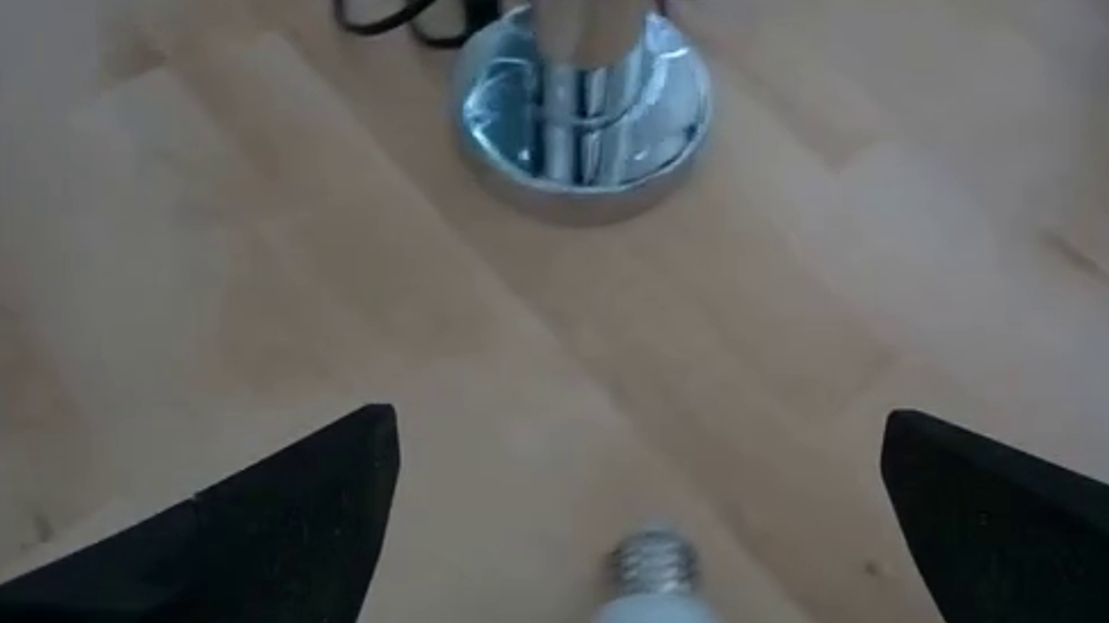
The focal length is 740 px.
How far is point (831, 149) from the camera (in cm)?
28.9
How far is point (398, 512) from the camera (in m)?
0.215
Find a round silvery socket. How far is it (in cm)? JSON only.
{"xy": [585, 124], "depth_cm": 25.8}
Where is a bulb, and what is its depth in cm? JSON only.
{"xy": [656, 560], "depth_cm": 18.5}
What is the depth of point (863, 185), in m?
0.281
